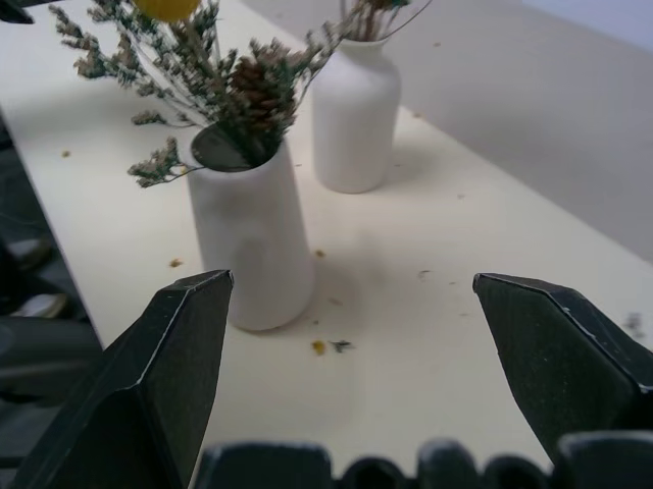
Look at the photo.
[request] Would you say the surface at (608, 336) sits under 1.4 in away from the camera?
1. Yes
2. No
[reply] 2.
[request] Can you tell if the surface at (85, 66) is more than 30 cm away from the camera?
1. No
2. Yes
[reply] 1.
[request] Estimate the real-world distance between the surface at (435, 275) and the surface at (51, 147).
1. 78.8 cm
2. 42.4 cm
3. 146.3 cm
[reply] 2.
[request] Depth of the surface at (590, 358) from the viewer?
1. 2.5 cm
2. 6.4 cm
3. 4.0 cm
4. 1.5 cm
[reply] 2.
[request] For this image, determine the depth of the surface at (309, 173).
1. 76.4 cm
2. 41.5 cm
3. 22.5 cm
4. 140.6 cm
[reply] 2.
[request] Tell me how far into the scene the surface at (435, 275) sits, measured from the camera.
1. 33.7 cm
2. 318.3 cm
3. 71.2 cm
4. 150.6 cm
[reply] 1.
